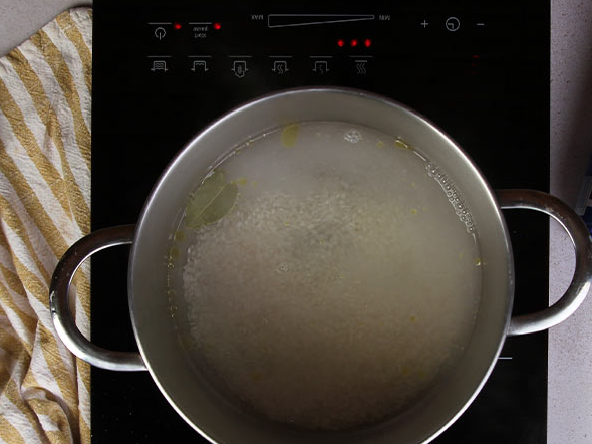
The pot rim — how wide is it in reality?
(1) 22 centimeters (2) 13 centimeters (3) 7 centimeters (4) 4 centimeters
1
